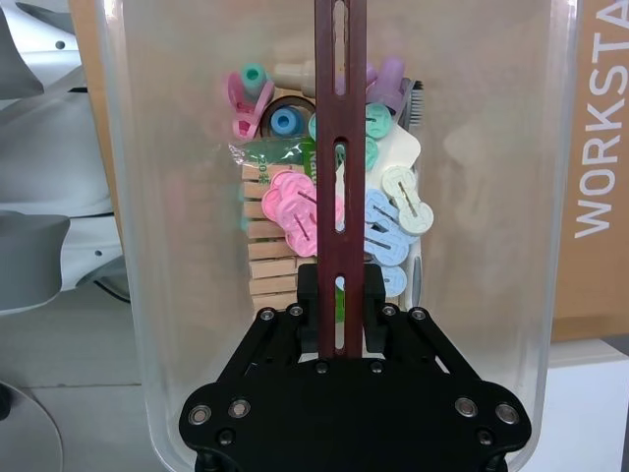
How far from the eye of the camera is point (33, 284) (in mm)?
370

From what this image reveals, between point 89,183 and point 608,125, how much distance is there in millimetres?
606

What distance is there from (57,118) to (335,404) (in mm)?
527

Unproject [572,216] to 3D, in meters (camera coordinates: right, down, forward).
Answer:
(0.278, -0.021, 0.409)

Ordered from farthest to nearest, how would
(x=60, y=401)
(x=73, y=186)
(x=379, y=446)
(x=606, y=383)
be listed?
(x=60, y=401) → (x=73, y=186) → (x=606, y=383) → (x=379, y=446)

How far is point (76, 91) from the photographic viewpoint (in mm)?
478

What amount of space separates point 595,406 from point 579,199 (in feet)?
0.764

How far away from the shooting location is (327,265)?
6.14 inches

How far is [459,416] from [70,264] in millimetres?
701

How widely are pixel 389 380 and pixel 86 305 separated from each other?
100.9 cm

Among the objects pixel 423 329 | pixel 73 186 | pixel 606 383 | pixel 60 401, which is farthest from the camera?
pixel 60 401

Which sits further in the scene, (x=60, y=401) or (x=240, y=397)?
(x=60, y=401)

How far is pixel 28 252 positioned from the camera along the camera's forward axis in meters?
0.356

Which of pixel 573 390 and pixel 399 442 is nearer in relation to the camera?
pixel 399 442

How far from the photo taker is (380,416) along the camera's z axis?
4.16 inches

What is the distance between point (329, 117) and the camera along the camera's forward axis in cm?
14.4

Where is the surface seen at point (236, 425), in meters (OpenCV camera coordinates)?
(-0.021, 0.051, 0.105)

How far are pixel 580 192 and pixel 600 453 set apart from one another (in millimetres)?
305

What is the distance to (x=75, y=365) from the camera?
0.974 m

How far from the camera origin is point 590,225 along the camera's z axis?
1.354 feet

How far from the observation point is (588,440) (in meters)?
0.437

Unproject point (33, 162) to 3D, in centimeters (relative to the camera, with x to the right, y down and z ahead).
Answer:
(-35.3, -9.3, 48.3)
